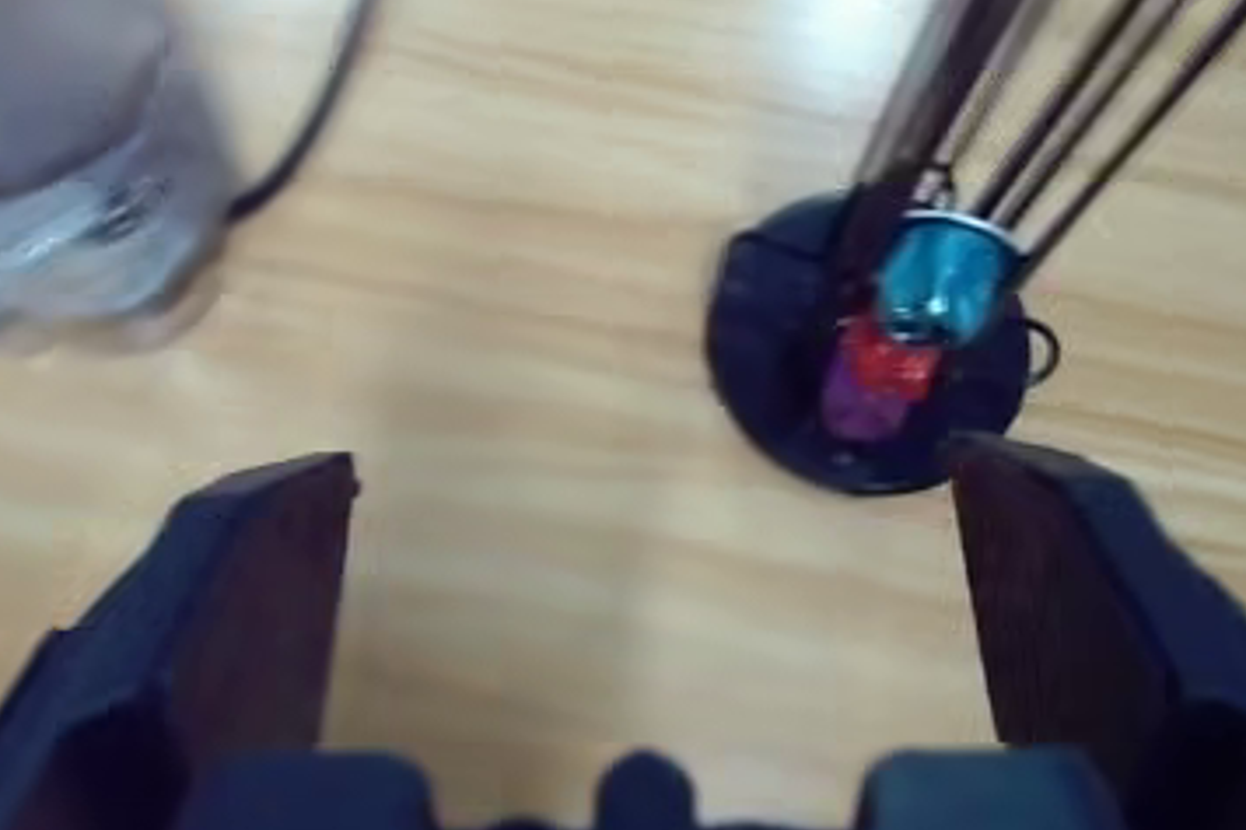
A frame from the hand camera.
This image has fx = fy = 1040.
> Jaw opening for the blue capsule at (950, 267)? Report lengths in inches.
1.1 inches
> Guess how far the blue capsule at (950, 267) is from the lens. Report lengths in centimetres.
24.8 centimetres
